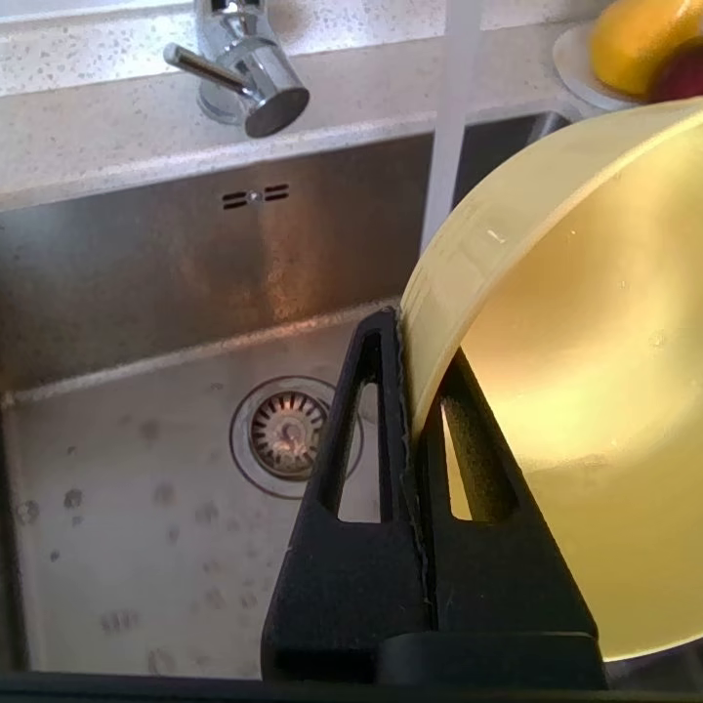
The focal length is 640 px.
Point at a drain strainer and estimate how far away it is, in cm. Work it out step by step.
Position in the image: (281, 413)
Edges: (260, 487), (292, 377)
Size in the image = √((292 - 260)² + (487 - 377)²) = 115 px
Actual size ≈ 10.0 cm
Depth = focal length · actual size / size in the image = 640 · 10.0 / 115 = 55.7 cm
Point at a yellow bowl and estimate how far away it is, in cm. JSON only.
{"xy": [672, 431], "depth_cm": 18.2}
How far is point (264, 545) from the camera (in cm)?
49.9
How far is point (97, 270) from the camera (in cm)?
44.9
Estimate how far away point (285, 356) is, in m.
0.567
